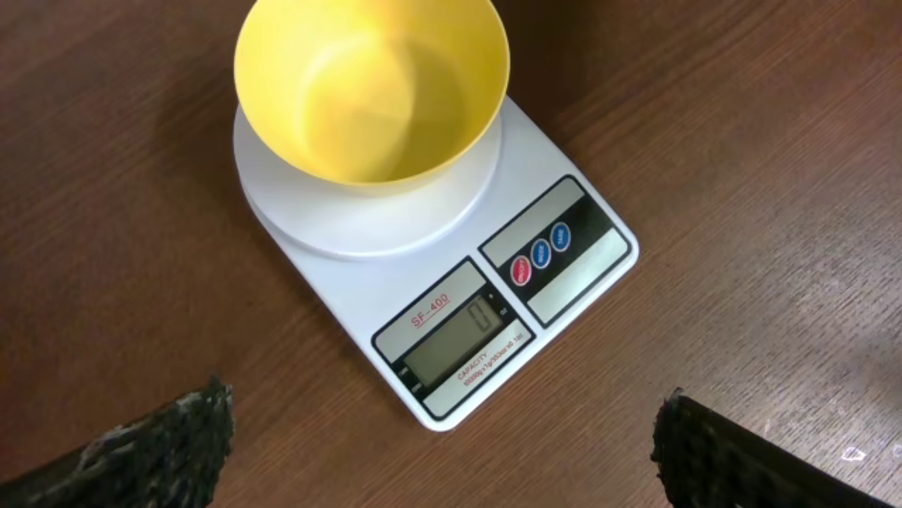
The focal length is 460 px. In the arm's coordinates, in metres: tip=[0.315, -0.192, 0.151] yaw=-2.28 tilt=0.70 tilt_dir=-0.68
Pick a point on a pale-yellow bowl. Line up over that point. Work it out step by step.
Pale-yellow bowl: at (369, 85)
Spot straight below the gripper: (455, 390)
Gap right in the picture ≈ -0.047 m
Gap up in the picture ≈ 0.156 m
Picture right, in the arm's axes = (cos(yaw), sin(yaw)) = (cos(-2.28), sin(-2.28)) = (-0.651, -0.759)
Picture up, in the arm's axes = (-sin(yaw), cos(yaw)) = (0.759, -0.651)
Move = gap right × picture right + gap up × picture up = -0.047 × (-0.651, -0.759) + 0.156 × (0.759, -0.651) = (0.149, -0.066) m
New position = tip + move = (0.315, -0.192) + (0.149, -0.066) = (0.464, -0.258) m
Length of the move = √(0.149² + (-0.066)²) = 0.163 m
Lined up before moving (within 0.02 m)? 0.163 ≥ 0.02, so no
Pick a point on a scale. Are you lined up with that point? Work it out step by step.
Scale: at (548, 318)
Spot straight below the gripper: (455, 390)
Gap right in the picture ≈ 0.050 m
Gap up in the picture ≈ 0.037 m
Picture right, in the arm's axes = (cos(yaw), sin(yaw)) = (cos(-2.28), sin(-2.28)) = (-0.651, -0.759)
Picture up, in the arm's axes = (-sin(yaw), cos(yaw)) = (0.759, -0.651)
Move = gap right × picture right + gap up × picture up = 0.050 × (-0.651, -0.759) + 0.037 × (0.759, -0.651) = (-0.004, -0.062) m
New position = tip + move = (0.315, -0.192) + (-0.004, -0.062) = (0.311, -0.254) m
Length of the move = √((-0.004)² + (-0.062)²) = 0.062 m
Lined up (within 0.02 m)? 0.062 ≥ 0.02, so no
